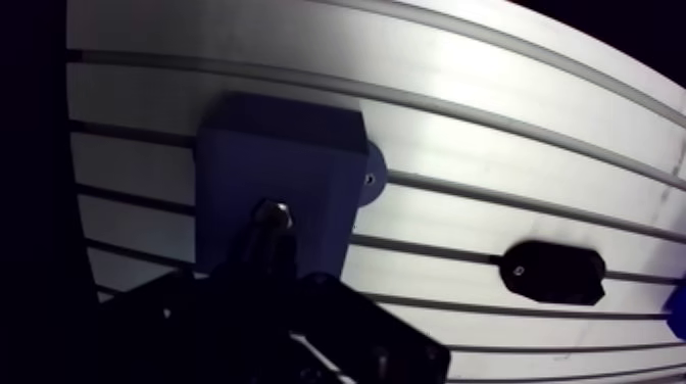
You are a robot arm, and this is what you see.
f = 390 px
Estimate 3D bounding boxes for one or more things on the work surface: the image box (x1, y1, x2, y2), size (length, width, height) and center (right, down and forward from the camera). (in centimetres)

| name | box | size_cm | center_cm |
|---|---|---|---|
| black plastic part | [500, 241, 606, 305] | [9.7, 3.6, 3.9] | [16.6, 6.0, 25.8] |

